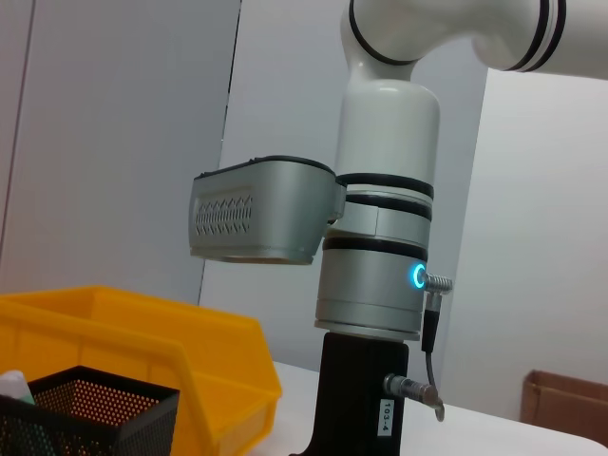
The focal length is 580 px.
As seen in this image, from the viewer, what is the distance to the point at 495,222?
2.635m

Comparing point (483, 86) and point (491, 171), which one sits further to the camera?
point (491, 171)

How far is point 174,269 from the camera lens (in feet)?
2.817

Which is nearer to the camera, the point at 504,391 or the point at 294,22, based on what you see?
the point at 294,22

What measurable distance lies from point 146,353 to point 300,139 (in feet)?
1.879

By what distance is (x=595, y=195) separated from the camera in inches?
100.57

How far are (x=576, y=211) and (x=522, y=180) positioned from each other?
26.6 cm

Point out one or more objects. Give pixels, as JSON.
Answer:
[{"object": "trash can", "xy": [143, 333]}, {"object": "pen holder", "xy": [85, 419]}]

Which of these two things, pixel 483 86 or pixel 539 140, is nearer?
pixel 483 86

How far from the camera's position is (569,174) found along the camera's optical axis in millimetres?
2559

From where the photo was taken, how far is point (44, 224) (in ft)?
1.963

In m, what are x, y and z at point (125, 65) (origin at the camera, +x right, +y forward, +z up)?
(-0.205, 0.697, 0.198)

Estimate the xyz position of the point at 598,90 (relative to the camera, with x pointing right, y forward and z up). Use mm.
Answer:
(1290, 2505, 601)

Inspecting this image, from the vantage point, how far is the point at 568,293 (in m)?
2.623

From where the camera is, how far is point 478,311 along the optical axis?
2.677 m

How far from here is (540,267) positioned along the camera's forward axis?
8.625 feet

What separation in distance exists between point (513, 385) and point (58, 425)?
2.684 m

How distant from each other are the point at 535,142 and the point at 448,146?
73.35 inches
